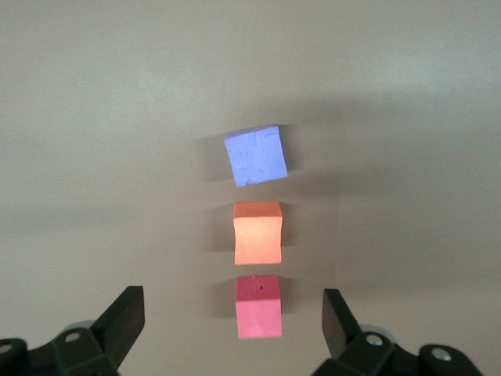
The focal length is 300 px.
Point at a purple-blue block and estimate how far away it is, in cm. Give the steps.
Location: (254, 149)
Edge pixels: (250, 129), (261, 181)
Apparent span = √((261 - 250)² + (181 - 129)²) = 53 px
True span ≈ 6.1 cm
Distance from the camera = focal length · true span / apparent span = 300 · 6.1 / 53 = 34.5 cm
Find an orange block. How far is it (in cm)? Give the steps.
Location: (256, 219)
Edge pixels: (257, 202), (259, 263)
Apparent span = √((259 - 257)² + (263 - 202)²) = 61 px
True span ≈ 8.1 cm
Distance from the camera = focal length · true span / apparent span = 300 · 8.1 / 61 = 39.8 cm
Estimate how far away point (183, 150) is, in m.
0.402
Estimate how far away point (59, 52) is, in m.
0.367
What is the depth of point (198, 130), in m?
0.396
